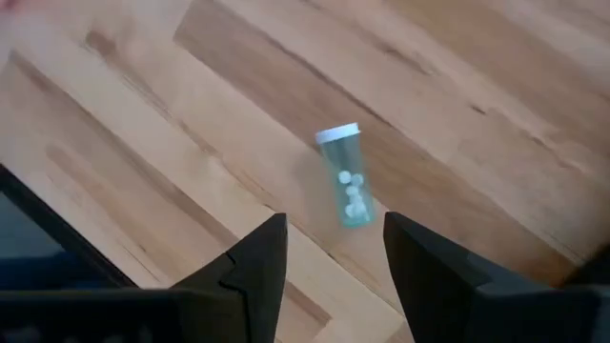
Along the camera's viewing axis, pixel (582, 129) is 17.7 cm out.
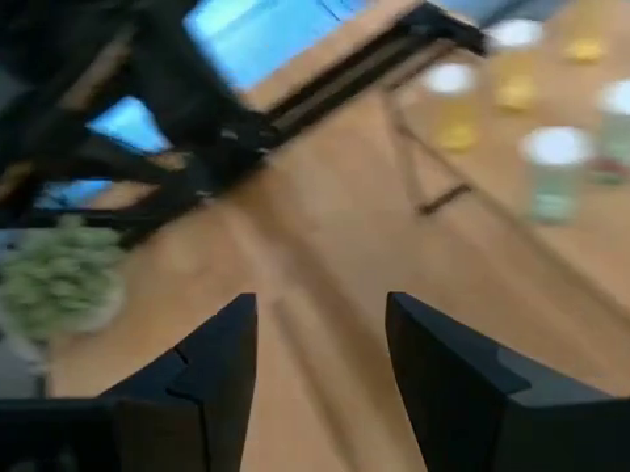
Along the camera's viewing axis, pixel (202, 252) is 56.7 cm out.
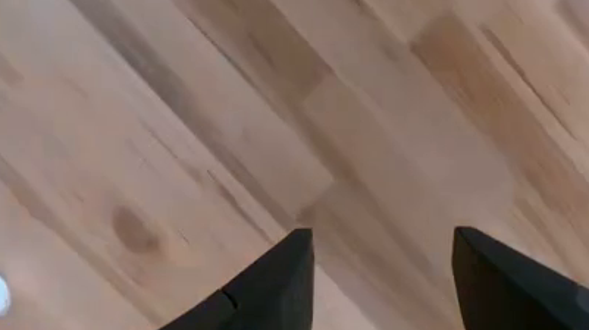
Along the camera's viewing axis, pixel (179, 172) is 28.8 cm out.
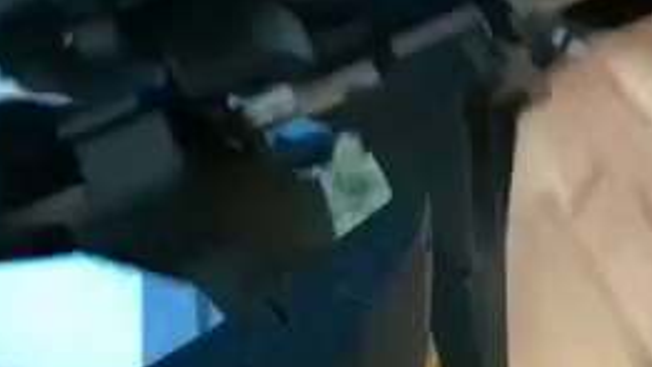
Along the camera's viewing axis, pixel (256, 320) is 7.5 cm out.
